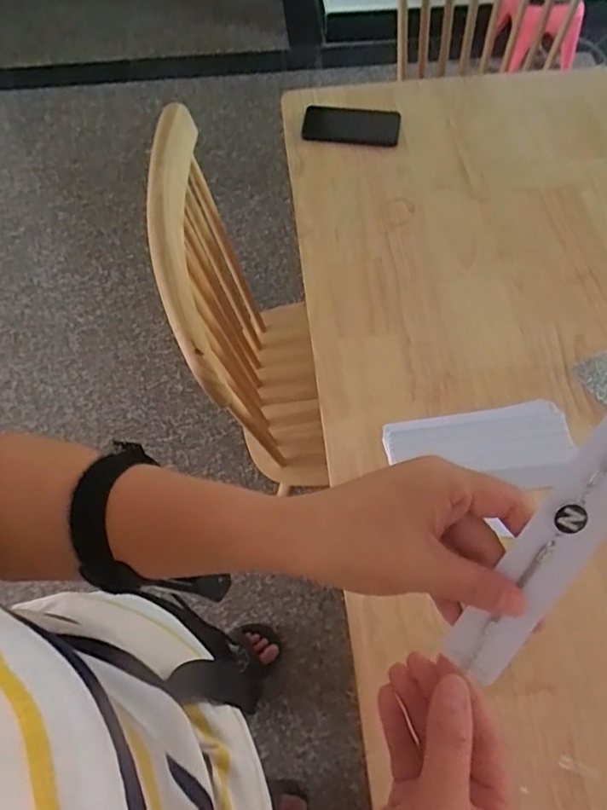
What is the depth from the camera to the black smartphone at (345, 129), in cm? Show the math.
Edge pixels: (302, 122), (400, 129)
Physical size across the view ~ 15.2 cm
Apparent size = sqrt((400 - 302)**2 + (129 - 122)**2) = 98 px
Focal length ~ 560 px
Depth = focal length * physical size / apparent size = 560 * 15.2 / 98 = 86.9 cm
